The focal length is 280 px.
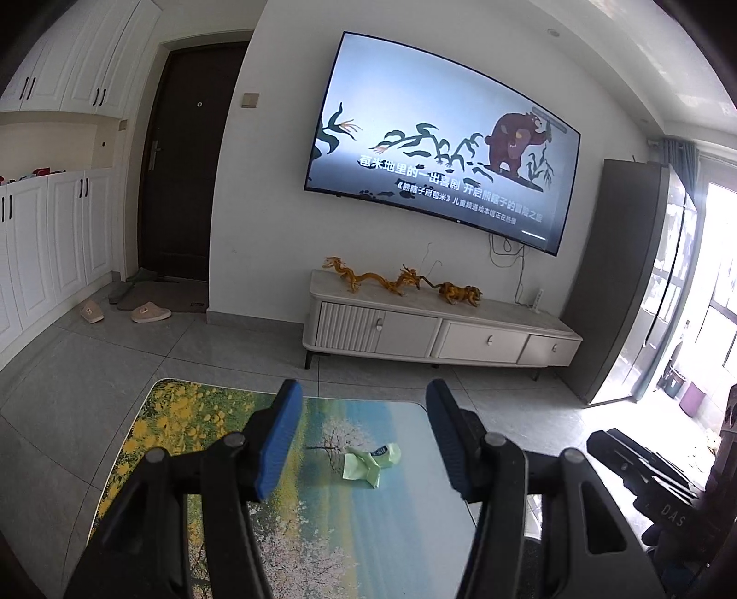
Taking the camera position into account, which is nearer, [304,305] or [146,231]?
[304,305]

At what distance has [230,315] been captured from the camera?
1502 millimetres

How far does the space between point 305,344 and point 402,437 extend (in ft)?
2.890

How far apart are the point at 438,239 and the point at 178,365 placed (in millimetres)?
1478

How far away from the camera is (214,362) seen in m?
1.224

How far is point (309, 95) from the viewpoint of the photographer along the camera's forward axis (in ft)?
3.508

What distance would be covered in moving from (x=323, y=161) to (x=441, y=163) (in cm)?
57.0

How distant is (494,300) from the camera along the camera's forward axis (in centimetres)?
167.2

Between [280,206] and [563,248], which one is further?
[563,248]

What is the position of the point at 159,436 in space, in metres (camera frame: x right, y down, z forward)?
(-0.355, 0.218, 0.358)

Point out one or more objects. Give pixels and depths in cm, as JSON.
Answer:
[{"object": "TV console", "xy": [438, 330], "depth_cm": 136.1}, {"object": "wall-mounted screen", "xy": [442, 138], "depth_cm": 116.3}, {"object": "table", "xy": [194, 415], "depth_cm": 42.9}, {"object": "slippers", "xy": [150, 312], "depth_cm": 135.4}, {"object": "crumpled green wrapper", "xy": [372, 466], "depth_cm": 39.4}]

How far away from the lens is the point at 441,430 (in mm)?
93

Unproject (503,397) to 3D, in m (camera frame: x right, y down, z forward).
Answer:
(0.801, 0.504, 1.439)

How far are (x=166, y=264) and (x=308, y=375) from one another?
5.316 ft

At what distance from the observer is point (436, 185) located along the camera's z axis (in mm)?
1263

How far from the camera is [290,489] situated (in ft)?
1.172

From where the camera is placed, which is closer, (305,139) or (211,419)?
(211,419)

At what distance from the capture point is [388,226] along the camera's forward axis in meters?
1.379
